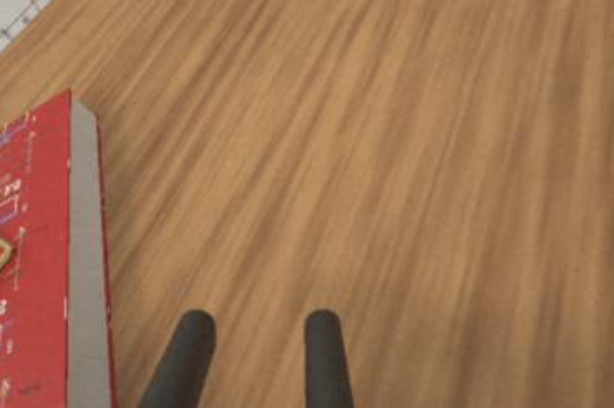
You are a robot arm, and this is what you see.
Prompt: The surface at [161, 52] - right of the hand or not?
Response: no

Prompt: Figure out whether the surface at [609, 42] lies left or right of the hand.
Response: right

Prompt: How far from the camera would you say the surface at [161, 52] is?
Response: approx. 253 millimetres

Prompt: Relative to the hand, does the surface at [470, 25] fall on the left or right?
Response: right

